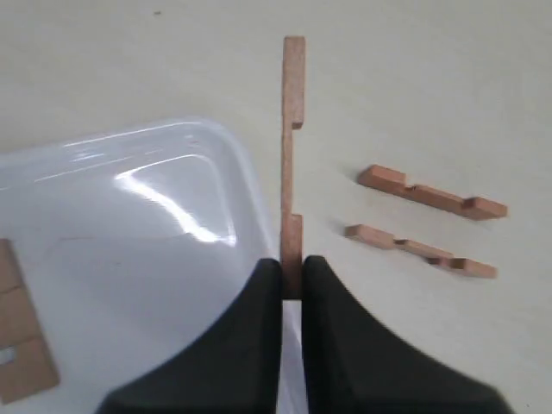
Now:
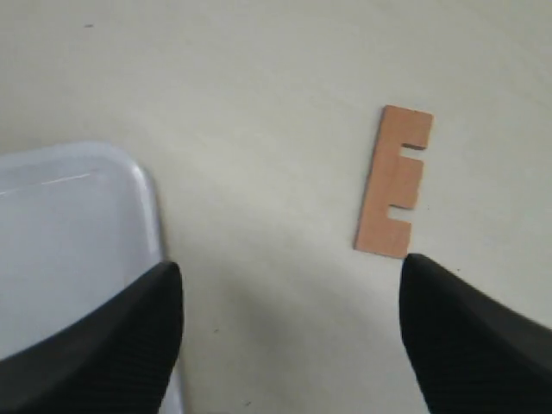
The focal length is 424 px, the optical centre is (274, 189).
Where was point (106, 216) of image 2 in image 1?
[207, 187]
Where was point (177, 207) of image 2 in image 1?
[266, 177]
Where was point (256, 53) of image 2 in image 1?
[320, 41]
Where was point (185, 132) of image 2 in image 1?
[265, 111]
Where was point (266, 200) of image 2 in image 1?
[342, 168]
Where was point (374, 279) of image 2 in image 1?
[438, 231]
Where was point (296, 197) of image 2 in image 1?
[366, 164]
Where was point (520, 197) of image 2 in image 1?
[547, 157]
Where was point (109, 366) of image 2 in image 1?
on the gripper
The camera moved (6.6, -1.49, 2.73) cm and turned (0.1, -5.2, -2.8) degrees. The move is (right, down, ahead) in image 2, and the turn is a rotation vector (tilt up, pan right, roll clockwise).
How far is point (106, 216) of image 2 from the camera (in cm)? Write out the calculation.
In image 1: (207, 187)
Lens distortion: small
Corrected for the turn = (207, 187) rotated by (-0.1, 5.2, 2.8) degrees = (246, 185)
Parallax in x = 246 − 106 = 140 px
Pixels from centre = 246 − 274 = -28 px
Depth = (focal length × move right − pixels from centre × move ahead) / parallax = (424 × 6.6 − (-28) × 2.73) / 140 = (2798.4 − (-76.44)) / 140 = 2874.84 / 140 = 20.5 cm
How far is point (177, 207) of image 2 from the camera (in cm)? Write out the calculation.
In image 1: (266, 177)
Lens distortion: small
Corrected for the turn = (266, 177) rotated by (-0.1, 5.2, 2.8) degrees = (305, 178)
Parallax in x = 305 − 177 = 128 px
Pixels from centre = 305 − 274 = 31 px
Depth = (focal length × move right − pixels from centre × move ahead) / parallax = (424 × 6.6 − 31 × 2.73) / 128 = (2798.4 − 84.63) / 128 = 2713.77 / 128 = 21.2 cm
